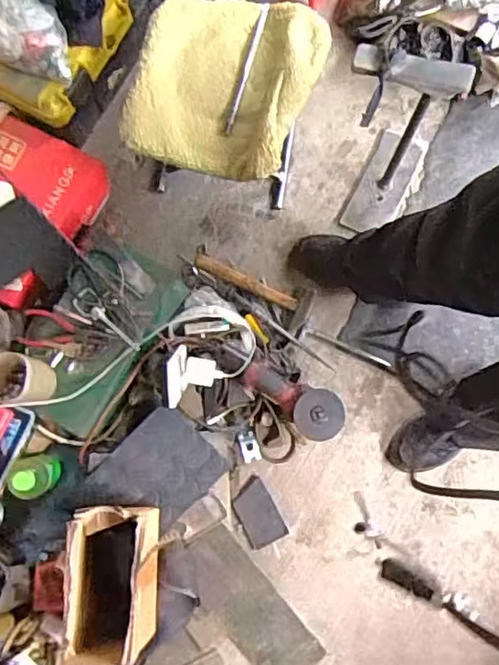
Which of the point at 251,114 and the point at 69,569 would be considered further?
the point at 251,114

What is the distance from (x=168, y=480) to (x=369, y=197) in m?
0.677

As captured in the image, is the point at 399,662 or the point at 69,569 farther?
the point at 399,662

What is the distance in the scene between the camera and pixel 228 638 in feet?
3.477

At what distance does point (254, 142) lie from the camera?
1.064 meters

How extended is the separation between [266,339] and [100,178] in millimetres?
444

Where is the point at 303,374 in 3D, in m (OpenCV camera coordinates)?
(0.107, 0.079, 1.165)

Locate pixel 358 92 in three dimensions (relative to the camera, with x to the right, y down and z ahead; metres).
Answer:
(0.235, -0.510, 1.281)

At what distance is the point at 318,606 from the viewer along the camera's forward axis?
1.069 m

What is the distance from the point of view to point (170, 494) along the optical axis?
108.0cm

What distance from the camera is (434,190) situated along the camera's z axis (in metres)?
1.245

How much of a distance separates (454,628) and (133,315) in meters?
0.770

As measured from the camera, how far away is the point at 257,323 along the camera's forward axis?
1.180 metres

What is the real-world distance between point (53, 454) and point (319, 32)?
2.868 ft

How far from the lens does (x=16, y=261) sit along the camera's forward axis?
3.536ft

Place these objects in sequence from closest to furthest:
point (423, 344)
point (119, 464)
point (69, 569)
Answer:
point (69, 569)
point (119, 464)
point (423, 344)

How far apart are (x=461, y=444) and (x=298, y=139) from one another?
2.295 ft

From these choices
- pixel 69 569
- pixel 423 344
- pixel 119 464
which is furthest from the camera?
pixel 423 344

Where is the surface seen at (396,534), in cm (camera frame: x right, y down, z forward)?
(26.6, 36.1, 109.4)

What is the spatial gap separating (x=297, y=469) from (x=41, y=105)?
2.619 feet

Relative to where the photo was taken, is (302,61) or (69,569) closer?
(69,569)

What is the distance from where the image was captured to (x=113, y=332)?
40.84 inches

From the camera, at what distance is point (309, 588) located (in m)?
1.080
